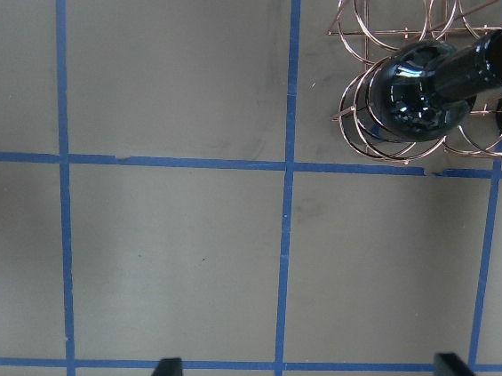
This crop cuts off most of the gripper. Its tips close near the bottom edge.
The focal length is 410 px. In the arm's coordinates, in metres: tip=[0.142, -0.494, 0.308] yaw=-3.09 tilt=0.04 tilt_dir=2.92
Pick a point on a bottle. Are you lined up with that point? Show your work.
Bottle: at (424, 91)
Spot straight below the gripper: (275, 236)
Error right in the picture ≈ 0.093 m
Error up in the picture ≈ 0.126 m
Picture right, in the arm's axes = (cos(yaw), sin(yaw)) = (cos(-3.09), sin(-3.09)) = (-0.999, -0.052)
Picture up, in the arm's axes = (-sin(yaw), cos(yaw)) = (0.052, -0.999)
Move = error right · picture right + error up · picture up = 0.093 · (-0.999, -0.052) + 0.126 · (0.052, -0.999) = (-0.086, -0.131) m
Goal = tip + move = (0.142, -0.494) + (-0.086, -0.131) = (0.056, -0.625) m
Length of the move = √((-0.086)² + (-0.131)²) = 0.157 m
Lined up (within 0.02 m)? 0.157 ≥ 0.02, so no
